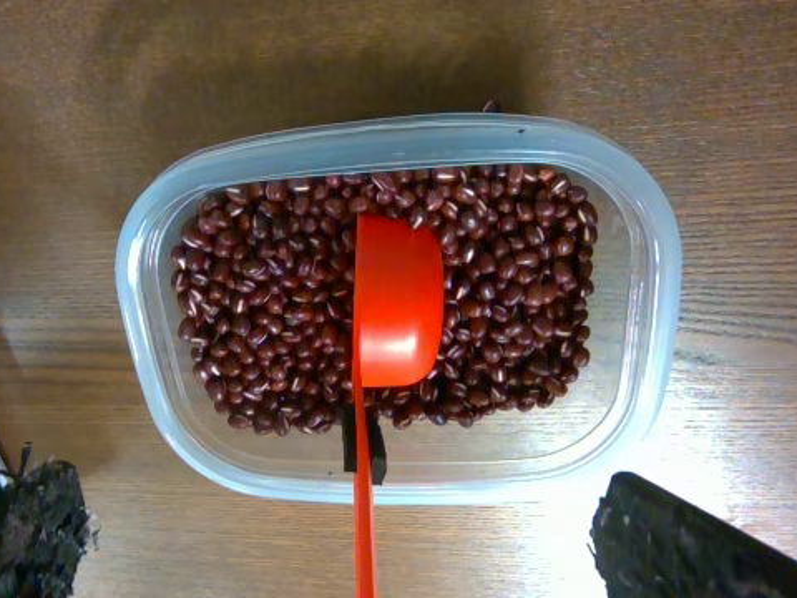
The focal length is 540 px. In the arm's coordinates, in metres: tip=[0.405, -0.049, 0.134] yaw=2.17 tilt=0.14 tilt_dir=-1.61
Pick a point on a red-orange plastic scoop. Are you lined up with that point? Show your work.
Red-orange plastic scoop: at (397, 308)
Where the gripper would land: (375, 328)
Error right in the picture ~ 0.006 m
Error up in the picture ~ 0.005 m
Picture right, in the arm's axes = (cos(yaw), sin(yaw)) = (cos(2.17), sin(2.17)) = (-0.564, 0.826)
Picture up, in the arm's axes = (-sin(yaw), cos(yaw)) = (-0.826, -0.564)
Move = error right * picture right + error up * picture up = 0.006 * (-0.564, 0.826) + 0.005 * (-0.826, -0.564) = (-0.008, 0.002) m
Target = tip + move = (0.405, -0.049) + (-0.008, 0.002) = (0.397, -0.047) m
Length of the move = sqrt((-0.008)**2 + 0.002**2) = 0.008 m
Lined up (within 0.02 m)? 0.008 < 0.02, so yes
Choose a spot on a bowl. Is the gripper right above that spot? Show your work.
Bowl: at (502, 462)
Where the gripper would land: (375, 328)
Error right in the picture ~ 0.043 m
Error up in the picture ~ -0.047 m
Picture right, in the arm's axes = (cos(yaw), sin(yaw)) = (cos(2.17), sin(2.17)) = (-0.564, 0.826)
Picture up, in the arm's axes = (-sin(yaw), cos(yaw)) = (-0.826, -0.564)
Move = error right * picture right + error up * picture up = 0.043 * (-0.564, 0.826) + (-0.047) * (-0.826, -0.564) = (0.015, 0.062) m
Target = tip + move = (0.405, -0.049) + (0.015, 0.062) = (0.420, 0.013) m
Length of the move = sqrt(0.015**2 + 0.062**2) = 0.064 m
Lined up (within 0.02 m)? 0.064 >= 0.02, so no
